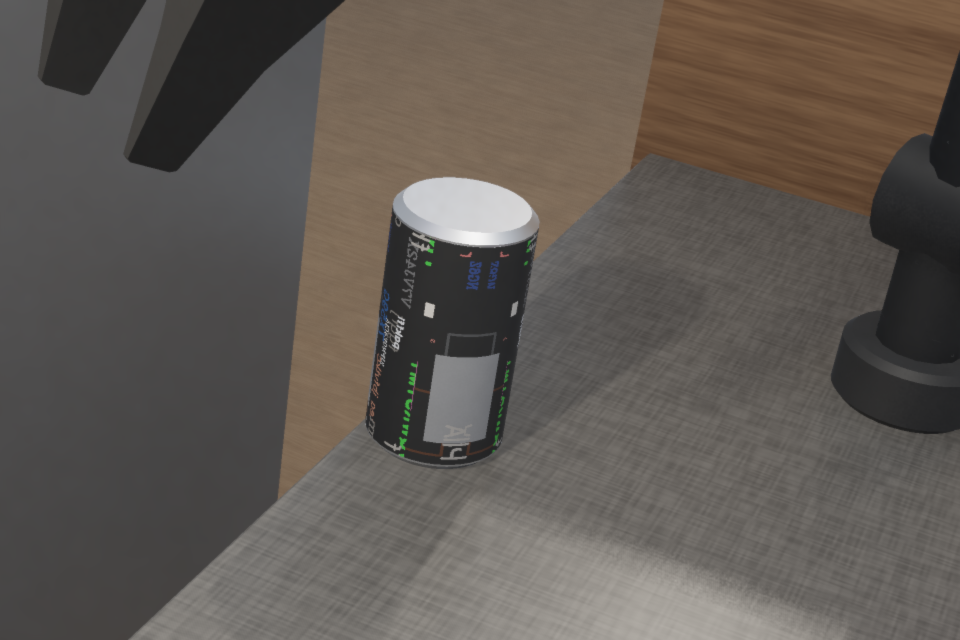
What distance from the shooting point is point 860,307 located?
988 millimetres

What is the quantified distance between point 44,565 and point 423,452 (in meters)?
0.454

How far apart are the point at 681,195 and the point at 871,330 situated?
0.820 ft

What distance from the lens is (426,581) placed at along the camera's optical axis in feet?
2.266

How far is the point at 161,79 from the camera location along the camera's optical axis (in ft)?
1.253

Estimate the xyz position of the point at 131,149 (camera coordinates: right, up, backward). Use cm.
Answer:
(-8.2, 4.0, -39.1)

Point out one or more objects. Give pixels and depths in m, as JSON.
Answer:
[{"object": "can", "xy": [450, 321], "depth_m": 0.727}]

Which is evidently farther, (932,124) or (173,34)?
(932,124)

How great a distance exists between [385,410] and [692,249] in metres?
0.331

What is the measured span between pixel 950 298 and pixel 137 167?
0.519 m

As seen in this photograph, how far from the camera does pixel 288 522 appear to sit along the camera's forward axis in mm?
714

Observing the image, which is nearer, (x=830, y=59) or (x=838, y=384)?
(x=838, y=384)

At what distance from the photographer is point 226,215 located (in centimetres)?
119.9

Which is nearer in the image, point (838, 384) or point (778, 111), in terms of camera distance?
point (838, 384)

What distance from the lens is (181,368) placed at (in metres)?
1.207

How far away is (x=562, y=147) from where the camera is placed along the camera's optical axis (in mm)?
3484

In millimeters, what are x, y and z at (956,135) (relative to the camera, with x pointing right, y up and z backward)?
(233, 90, -810)

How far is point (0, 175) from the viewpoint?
93.0 cm
